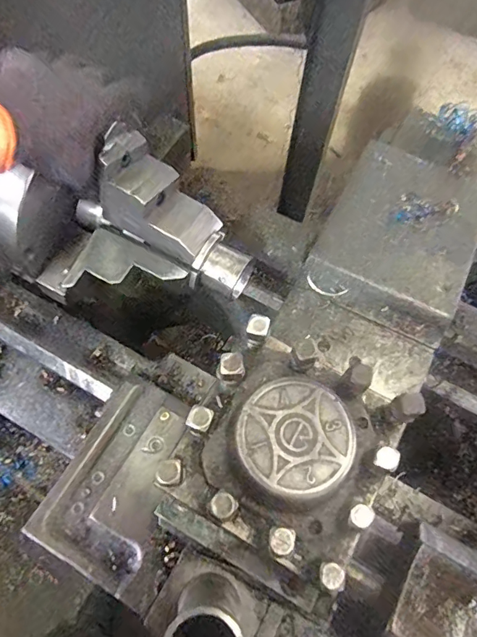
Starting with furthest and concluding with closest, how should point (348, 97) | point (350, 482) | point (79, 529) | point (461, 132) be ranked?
point (348, 97)
point (461, 132)
point (79, 529)
point (350, 482)

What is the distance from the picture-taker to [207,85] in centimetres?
201.4

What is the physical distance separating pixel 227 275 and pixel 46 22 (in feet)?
1.344

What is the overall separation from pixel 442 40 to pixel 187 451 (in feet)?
7.547

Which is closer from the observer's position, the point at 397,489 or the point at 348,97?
the point at 397,489

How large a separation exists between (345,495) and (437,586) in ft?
0.452

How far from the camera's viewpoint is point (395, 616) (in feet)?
1.240

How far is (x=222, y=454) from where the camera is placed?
345 mm

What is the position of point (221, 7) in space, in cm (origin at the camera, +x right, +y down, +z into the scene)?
(-7.6, -139.3, 206.1)

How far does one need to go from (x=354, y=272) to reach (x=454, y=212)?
0.167 meters

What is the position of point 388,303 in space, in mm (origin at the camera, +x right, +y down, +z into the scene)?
(182, -18, 557)

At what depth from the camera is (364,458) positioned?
13.66 inches

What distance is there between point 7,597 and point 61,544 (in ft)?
3.108

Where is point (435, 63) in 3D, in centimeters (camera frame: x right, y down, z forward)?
(84.5, -109.5, 197.6)

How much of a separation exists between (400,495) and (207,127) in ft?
5.547

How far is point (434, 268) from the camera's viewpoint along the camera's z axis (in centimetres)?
56.0

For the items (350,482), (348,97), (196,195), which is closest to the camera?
(350,482)

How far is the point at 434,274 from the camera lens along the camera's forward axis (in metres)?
0.557

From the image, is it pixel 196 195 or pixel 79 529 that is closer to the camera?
pixel 79 529

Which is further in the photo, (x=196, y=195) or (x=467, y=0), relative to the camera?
(x=467, y=0)

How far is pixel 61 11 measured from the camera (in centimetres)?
58.3

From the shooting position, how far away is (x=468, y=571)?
1.279 ft

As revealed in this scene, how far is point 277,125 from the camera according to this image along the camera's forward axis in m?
1.839
